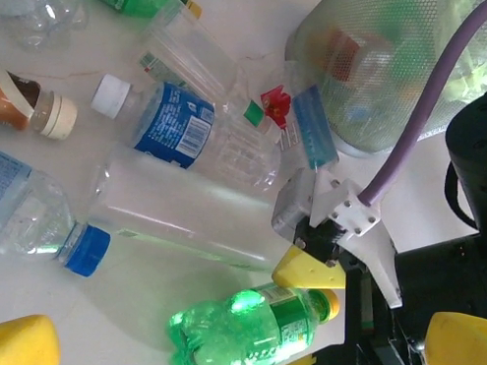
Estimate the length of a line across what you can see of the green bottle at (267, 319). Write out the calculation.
True span ≈ 15.5 cm
Endpoints: (171, 363), (332, 291)
Span in pixels = √((332 − 171)² + (363 − 291)²) = 176 px
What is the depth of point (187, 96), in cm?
30.6
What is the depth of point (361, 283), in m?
0.218
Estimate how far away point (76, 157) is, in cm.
30.2
